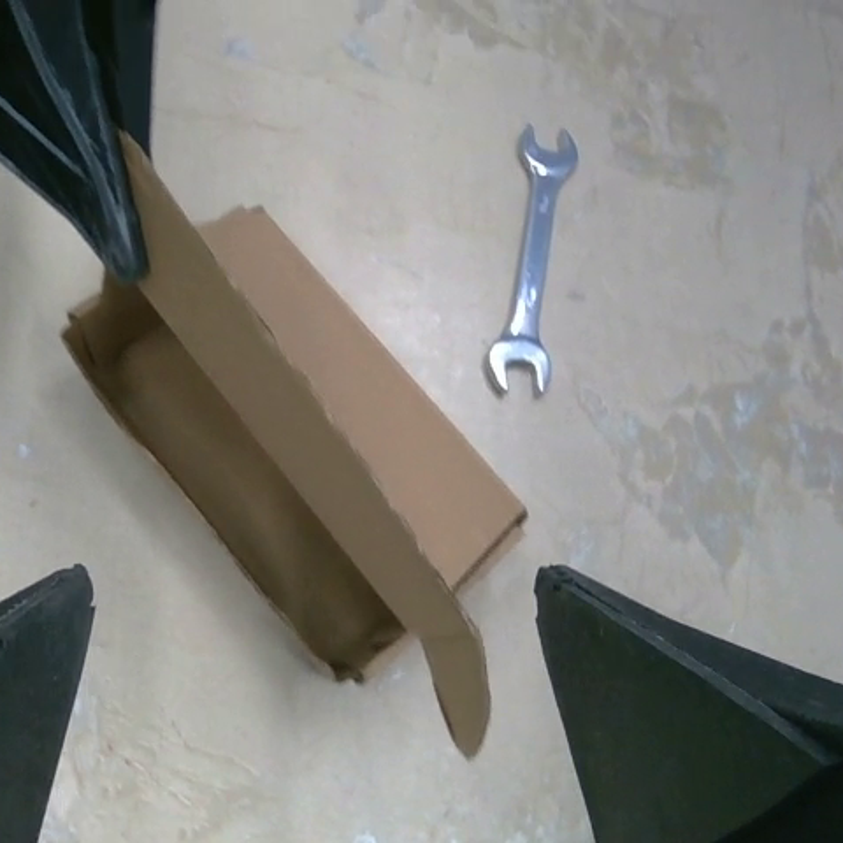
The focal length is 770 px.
The plain brown corrugated cardboard box at (x=355, y=501) — depth in centimetres? Tell me briefly.
Answer:
Approximately 22.9 centimeters.
In image terms, is the plain brown corrugated cardboard box at (x=355, y=501) left of the end effector? Yes or no?
Answer:
no
